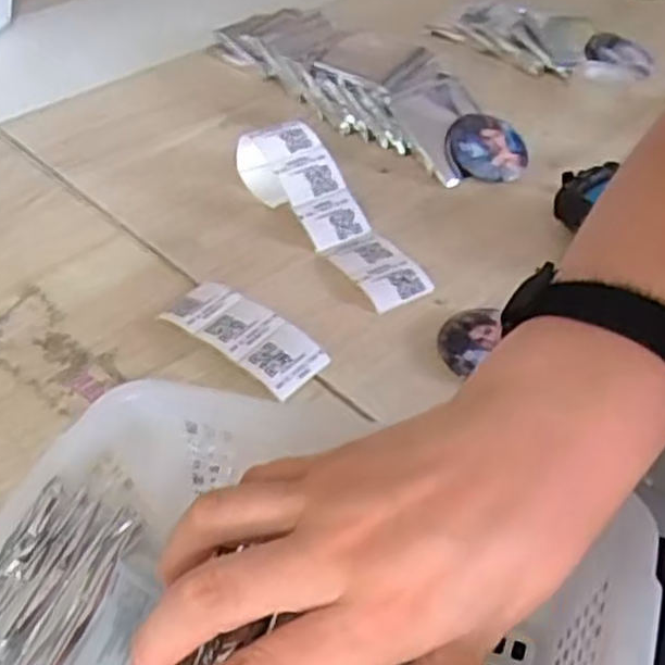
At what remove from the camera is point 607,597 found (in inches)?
12.30

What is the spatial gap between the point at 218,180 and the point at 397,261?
0.18 metres

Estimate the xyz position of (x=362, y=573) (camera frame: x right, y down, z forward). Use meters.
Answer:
(0.010, 0.079, 0.263)

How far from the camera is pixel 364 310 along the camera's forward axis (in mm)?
578

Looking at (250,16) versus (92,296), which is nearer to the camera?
(92,296)

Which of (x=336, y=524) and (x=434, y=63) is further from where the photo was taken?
(x=434, y=63)

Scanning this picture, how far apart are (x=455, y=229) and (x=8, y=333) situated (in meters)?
0.35

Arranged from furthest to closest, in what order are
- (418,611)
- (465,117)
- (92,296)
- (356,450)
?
(465,117), (92,296), (356,450), (418,611)

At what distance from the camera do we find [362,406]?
0.52m

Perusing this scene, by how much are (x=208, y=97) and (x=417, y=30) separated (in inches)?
9.84

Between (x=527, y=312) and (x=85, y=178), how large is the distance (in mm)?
483

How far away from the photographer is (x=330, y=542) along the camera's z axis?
0.27m

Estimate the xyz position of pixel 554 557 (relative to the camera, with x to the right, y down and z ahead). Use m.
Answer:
(0.076, 0.078, 0.278)

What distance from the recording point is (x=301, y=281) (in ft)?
1.96

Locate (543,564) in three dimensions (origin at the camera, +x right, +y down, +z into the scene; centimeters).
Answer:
(7.2, 8.0, 27.7)

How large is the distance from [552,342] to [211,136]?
52.0 cm

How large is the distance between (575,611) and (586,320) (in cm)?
13.1

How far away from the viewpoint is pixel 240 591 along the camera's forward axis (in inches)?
10.08

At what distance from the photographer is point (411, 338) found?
1.844ft

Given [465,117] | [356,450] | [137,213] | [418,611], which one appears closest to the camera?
[418,611]

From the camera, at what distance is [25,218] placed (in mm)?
652

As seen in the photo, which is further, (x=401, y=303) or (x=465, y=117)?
(x=465, y=117)

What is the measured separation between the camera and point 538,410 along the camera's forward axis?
288 mm
